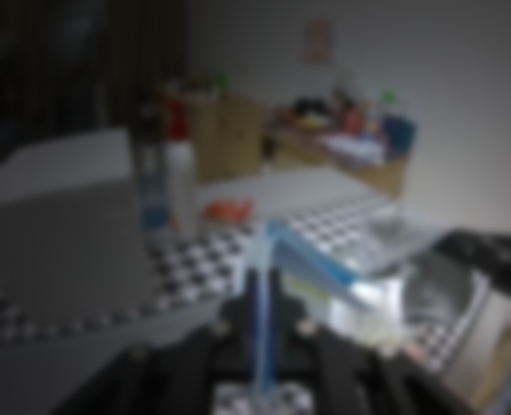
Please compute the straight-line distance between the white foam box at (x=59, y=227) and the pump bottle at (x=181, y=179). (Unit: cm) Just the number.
17.6
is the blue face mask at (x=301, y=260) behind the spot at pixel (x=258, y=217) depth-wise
No.
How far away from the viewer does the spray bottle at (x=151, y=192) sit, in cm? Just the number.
37.5
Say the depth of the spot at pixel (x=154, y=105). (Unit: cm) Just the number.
289.5
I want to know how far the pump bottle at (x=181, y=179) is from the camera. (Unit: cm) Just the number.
32.7
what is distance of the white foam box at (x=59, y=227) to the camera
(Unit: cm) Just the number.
17.3
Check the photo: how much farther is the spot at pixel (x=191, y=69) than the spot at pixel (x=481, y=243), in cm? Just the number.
304.5
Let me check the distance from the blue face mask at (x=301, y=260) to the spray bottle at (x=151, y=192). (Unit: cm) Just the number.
30.8
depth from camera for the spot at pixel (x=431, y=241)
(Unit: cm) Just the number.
14.2
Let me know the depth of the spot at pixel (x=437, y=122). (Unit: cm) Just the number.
92.5
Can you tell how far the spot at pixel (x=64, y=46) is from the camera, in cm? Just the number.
231.8
